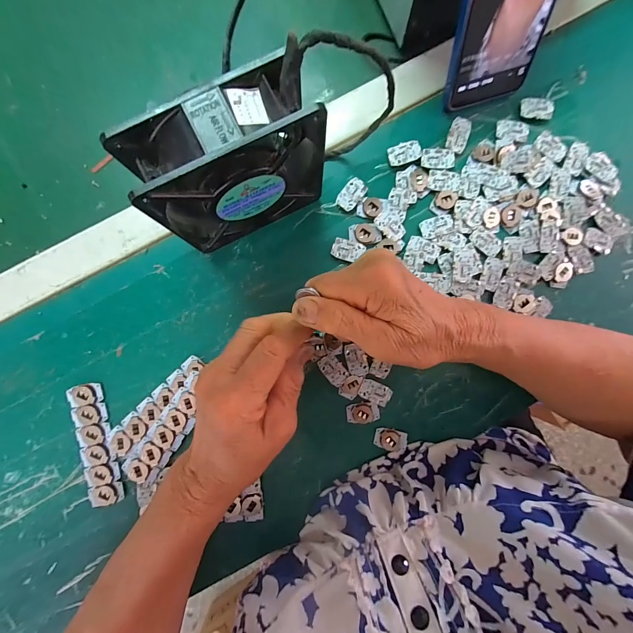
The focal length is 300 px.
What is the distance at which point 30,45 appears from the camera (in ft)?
0.953

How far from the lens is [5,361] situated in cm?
27.0

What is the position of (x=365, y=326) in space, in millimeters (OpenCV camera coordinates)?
(29, 6, 179)

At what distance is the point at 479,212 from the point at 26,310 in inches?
16.71

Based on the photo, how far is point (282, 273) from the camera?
277 millimetres

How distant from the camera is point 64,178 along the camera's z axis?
28.3cm

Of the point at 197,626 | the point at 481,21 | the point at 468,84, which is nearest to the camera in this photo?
the point at 481,21

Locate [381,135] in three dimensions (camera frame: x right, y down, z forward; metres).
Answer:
(0.061, -0.170, 0.282)

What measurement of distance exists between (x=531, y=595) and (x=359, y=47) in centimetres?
31.0

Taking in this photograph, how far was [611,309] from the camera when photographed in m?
0.285

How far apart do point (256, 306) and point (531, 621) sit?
10.48 inches

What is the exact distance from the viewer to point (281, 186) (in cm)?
22.0

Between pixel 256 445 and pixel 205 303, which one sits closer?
pixel 256 445

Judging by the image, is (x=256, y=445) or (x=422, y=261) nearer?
(x=256, y=445)

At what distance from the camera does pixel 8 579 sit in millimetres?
269

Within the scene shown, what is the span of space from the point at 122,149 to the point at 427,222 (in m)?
0.238

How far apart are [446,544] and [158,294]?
0.994ft

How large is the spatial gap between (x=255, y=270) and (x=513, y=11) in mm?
281

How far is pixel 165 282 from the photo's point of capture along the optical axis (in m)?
0.274

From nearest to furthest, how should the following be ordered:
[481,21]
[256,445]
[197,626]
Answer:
[256,445] → [481,21] → [197,626]

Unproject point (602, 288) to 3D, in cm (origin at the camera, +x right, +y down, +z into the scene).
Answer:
(27.3, -2.7, 28.6)

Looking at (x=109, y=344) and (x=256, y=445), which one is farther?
(x=109, y=344)

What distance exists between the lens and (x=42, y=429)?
0.889 feet
